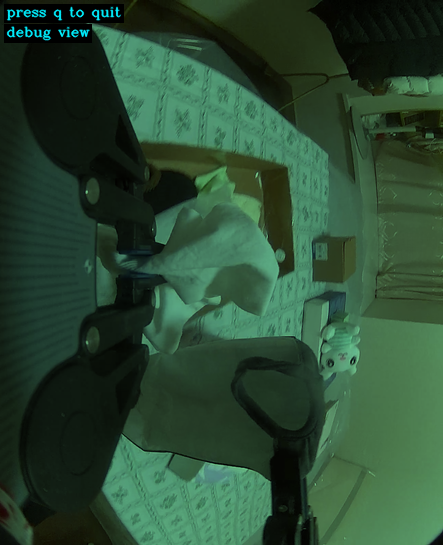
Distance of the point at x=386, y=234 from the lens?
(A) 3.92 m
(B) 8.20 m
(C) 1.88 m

C

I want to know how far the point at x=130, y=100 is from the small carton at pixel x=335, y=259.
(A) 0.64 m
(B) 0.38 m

A

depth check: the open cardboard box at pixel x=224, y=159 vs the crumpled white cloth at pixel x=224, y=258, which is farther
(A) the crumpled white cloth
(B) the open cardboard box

B

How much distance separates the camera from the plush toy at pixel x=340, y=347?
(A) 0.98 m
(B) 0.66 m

B

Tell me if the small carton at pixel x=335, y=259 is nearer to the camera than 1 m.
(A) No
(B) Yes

B

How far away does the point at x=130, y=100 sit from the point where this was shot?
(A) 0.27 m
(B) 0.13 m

A

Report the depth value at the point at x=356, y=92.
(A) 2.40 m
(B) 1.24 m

B

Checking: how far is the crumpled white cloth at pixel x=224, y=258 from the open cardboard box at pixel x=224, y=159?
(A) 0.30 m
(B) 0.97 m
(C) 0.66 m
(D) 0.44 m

A

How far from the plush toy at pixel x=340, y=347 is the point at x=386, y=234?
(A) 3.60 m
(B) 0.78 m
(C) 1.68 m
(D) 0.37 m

C

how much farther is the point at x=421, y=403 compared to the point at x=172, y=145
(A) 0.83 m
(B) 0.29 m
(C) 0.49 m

A

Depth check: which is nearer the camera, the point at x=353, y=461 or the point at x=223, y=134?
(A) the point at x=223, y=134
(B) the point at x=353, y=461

A

